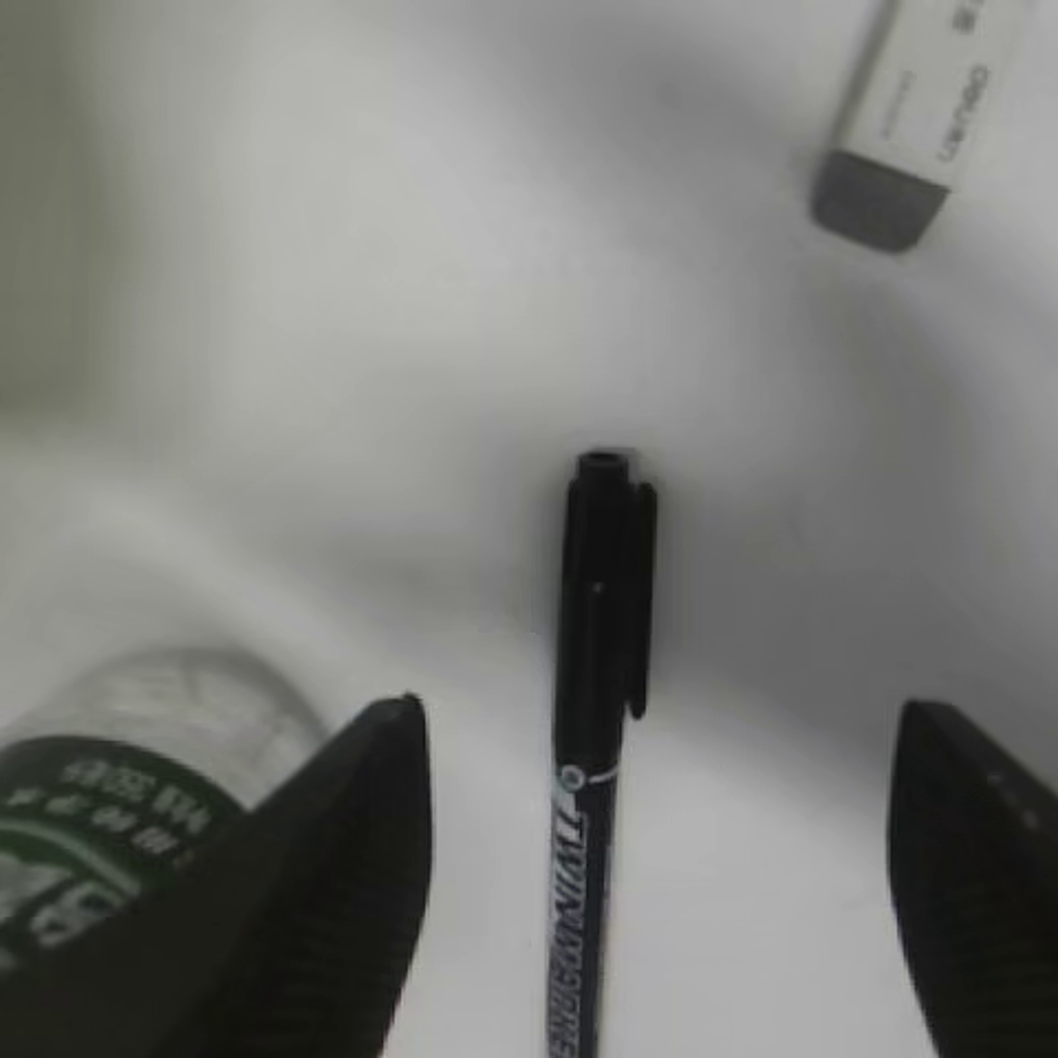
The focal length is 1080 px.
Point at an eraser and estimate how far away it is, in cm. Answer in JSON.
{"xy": [926, 89], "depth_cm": 14.6}
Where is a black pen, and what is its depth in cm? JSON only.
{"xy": [607, 552], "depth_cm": 16.7}
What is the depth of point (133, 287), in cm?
16.5
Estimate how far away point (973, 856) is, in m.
0.09
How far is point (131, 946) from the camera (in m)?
0.07
